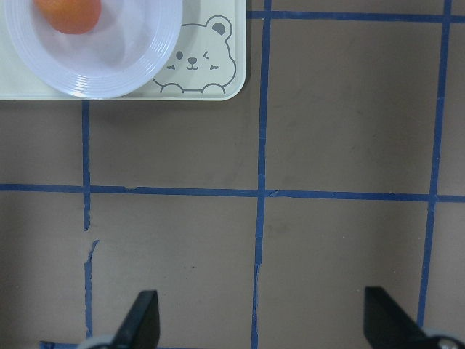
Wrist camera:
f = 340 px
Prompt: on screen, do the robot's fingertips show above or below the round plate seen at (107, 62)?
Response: below

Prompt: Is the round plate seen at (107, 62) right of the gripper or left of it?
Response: left

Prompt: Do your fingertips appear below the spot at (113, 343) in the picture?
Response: no

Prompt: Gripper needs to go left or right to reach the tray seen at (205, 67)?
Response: left

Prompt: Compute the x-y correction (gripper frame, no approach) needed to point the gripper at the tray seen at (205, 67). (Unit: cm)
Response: 5.1 centimeters to the left, 17.5 centimeters up

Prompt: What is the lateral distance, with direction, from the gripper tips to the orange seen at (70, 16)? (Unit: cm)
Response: 20.4 centimeters to the left

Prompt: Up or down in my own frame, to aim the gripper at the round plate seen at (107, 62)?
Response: up

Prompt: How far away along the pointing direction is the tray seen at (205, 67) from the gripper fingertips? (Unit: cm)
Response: around 30.9 centimeters

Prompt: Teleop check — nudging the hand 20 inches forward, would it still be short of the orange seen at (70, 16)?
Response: no

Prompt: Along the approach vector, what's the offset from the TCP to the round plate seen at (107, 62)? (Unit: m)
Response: around 0.310 meters

